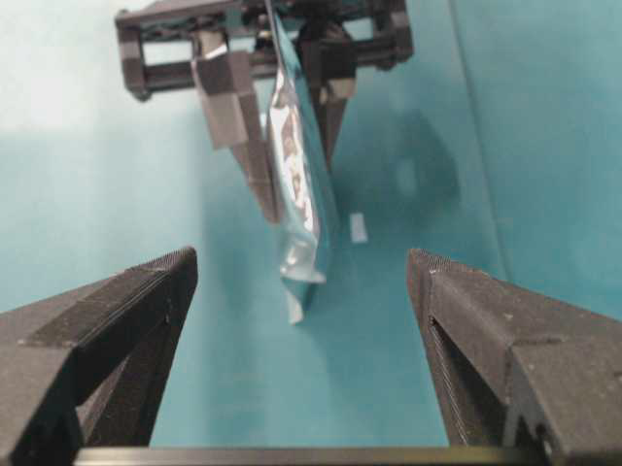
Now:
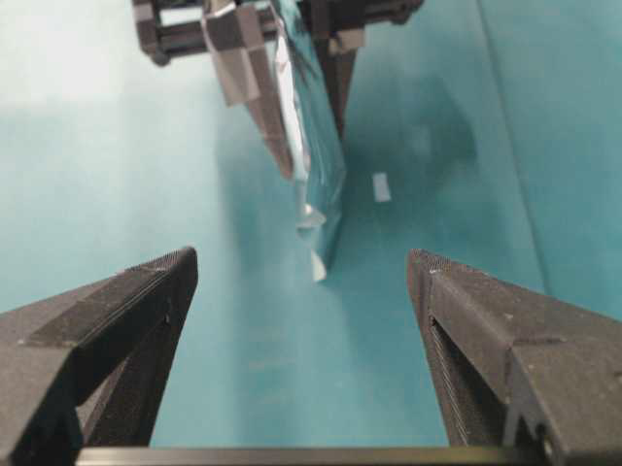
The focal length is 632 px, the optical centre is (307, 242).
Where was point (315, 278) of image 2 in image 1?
[291, 319]
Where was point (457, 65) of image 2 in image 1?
[435, 106]
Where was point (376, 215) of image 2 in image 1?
[354, 256]
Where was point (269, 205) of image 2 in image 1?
[247, 244]
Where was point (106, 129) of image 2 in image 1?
[81, 162]
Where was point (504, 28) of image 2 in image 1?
[482, 70]
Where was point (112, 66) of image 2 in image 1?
[87, 97]
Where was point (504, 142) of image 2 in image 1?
[481, 185]
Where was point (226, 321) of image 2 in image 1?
[202, 363]
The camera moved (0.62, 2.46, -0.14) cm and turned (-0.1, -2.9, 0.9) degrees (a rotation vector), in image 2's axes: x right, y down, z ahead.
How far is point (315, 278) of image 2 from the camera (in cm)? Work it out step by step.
Same point in image 1: (291, 319)
Lens distortion: small
Without the rotation = (291, 319) rotated by (0.1, 2.9, -0.9) degrees = (324, 318)
Disparity in y = 318 - 278 = 40 px
Pixels from centre = 318 - 242 = 76 px
Depth = (focal length * move down - pixels from centre * move ahead) / disparity = (632 * 2.46 - 76 * (-0.14)) / 40 = (1554.72 - (-10.64)) / 40 = 1565.36 / 40 = 39.1 cm
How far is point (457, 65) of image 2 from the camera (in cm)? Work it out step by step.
Same point in image 1: (435, 106)
Lens distortion: small
Without the rotation = (435, 106) rotated by (0.1, 2.9, -0.9) degrees = (467, 101)
Disparity in y = 101 - 65 = 36 px
Pixels from centre = 101 - 242 = -141 px
Depth = (focal length * move down - pixels from centre * move ahead) / disparity = (632 * 2.46 - (-141) * (-0.14)) / 36 = (1554.72 - 19.74) / 36 = 1534.98 / 36 = 42.6 cm
